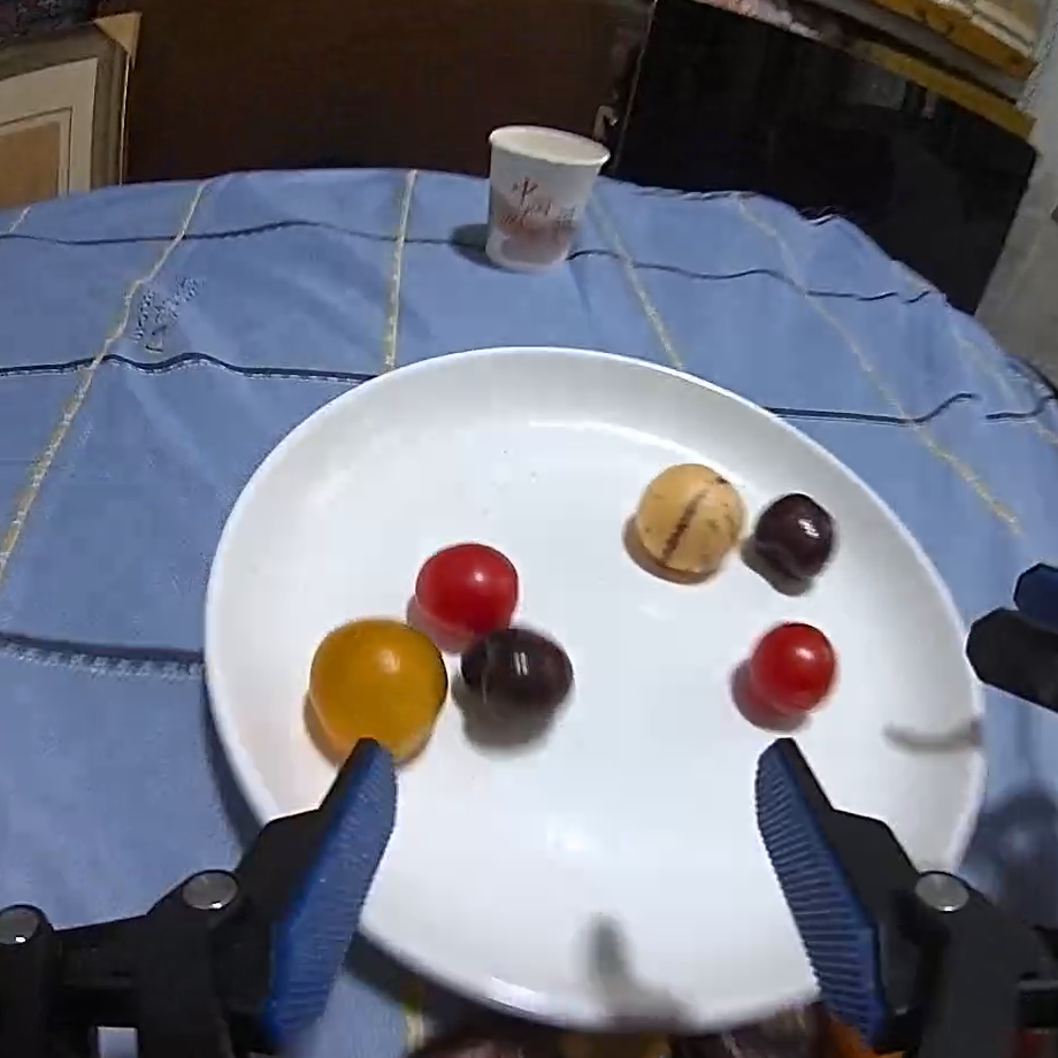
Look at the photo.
Q1. In image coordinates where x increases rightward, what sign, positive or negative, does the horizontal displacement from the striped pale melon to the yellow tomato @ (375, 683) have?
A1. negative

Q2. If the paper cup and the yellow tomato @ (375, 683) were towed in a line straight toward the camera, would the yellow tomato @ (375, 683) be in front?
A2. yes

Q3. From the camera's view, does putting your hand on the left side of the yellow tomato @ (375, 683) and pushing move the yellow tomato @ (375, 683) toward the striped pale melon?
A3. yes

Q4. Scanning this photo from bottom to top, which do you reach first, the yellow tomato @ (375, 683) or the striped pale melon?
A4. the yellow tomato

